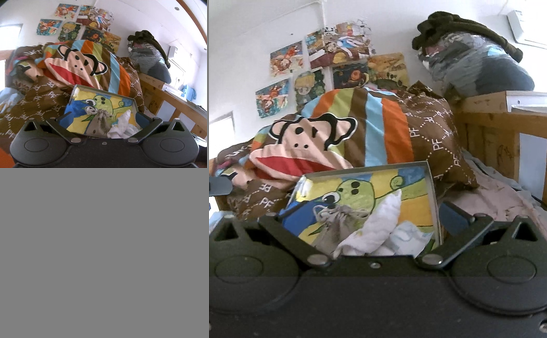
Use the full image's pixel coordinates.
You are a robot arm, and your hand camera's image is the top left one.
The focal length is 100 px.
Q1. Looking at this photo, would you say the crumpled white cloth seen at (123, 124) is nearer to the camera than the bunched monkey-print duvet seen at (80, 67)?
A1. Yes.

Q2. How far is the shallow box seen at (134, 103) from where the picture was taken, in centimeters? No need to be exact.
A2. 56

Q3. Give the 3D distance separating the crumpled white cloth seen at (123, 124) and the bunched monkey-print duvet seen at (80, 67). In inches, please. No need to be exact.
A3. 14

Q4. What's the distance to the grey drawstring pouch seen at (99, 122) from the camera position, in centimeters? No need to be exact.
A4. 37

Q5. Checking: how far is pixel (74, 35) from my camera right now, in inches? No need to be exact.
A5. 44

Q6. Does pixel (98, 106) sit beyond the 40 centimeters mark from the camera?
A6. Yes.

